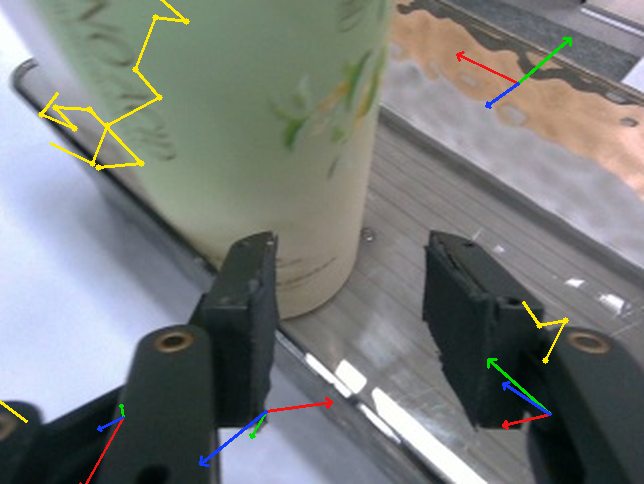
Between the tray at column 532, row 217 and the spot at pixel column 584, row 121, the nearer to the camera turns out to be the spot at pixel column 584, row 121.
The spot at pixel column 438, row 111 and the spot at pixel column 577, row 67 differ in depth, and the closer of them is the spot at pixel column 577, row 67.
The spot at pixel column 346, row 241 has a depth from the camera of 16 cm.
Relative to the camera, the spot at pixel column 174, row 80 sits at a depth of 8 cm.
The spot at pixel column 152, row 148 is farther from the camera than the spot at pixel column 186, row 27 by 3 cm.
